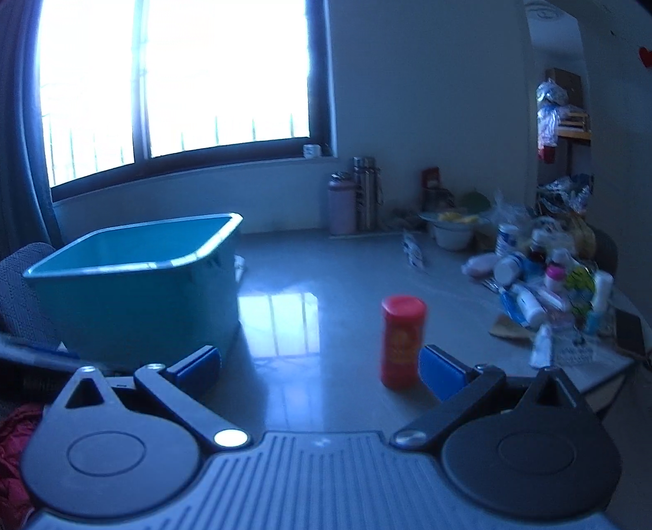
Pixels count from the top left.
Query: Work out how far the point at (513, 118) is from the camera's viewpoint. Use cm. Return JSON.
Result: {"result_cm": 93.4}
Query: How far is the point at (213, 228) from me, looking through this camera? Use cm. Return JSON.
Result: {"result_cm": 46.1}
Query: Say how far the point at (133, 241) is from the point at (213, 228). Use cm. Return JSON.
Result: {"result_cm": 16.1}
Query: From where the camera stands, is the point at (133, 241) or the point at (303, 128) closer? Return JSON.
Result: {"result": "point at (133, 241)"}
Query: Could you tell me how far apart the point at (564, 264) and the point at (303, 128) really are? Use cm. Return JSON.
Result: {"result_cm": 96.2}
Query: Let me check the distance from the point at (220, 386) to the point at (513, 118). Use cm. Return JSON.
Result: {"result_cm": 126.4}
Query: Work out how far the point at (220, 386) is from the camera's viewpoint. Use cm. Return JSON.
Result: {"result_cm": 34.8}
